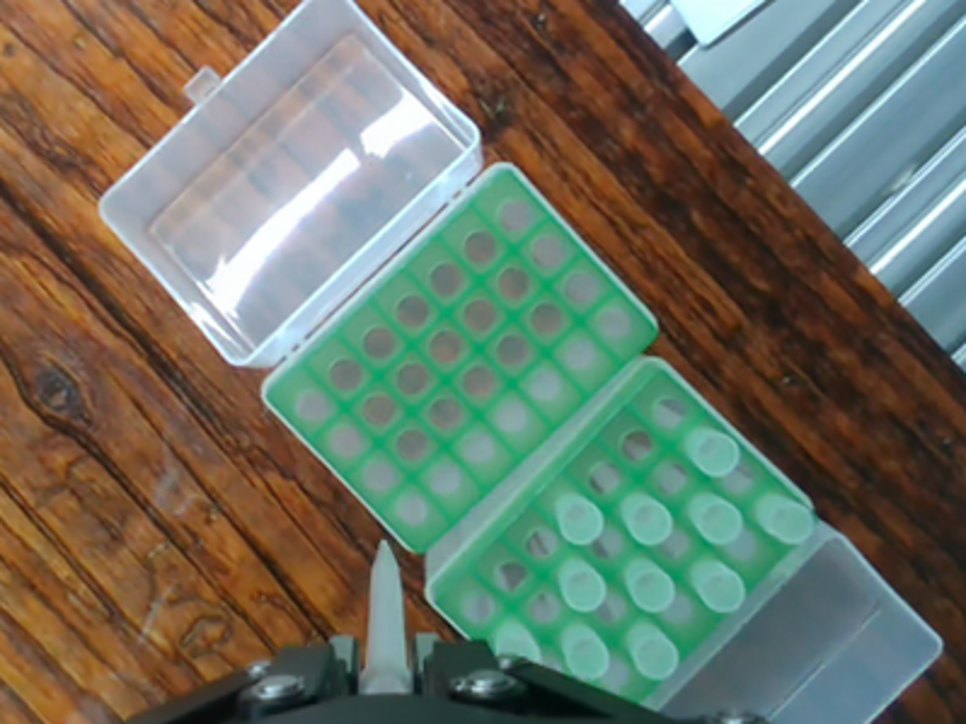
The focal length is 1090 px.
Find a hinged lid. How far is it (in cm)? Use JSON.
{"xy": [318, 156], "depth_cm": 50.4}
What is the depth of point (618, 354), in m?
0.392
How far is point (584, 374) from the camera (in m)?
0.392
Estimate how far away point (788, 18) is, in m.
0.515
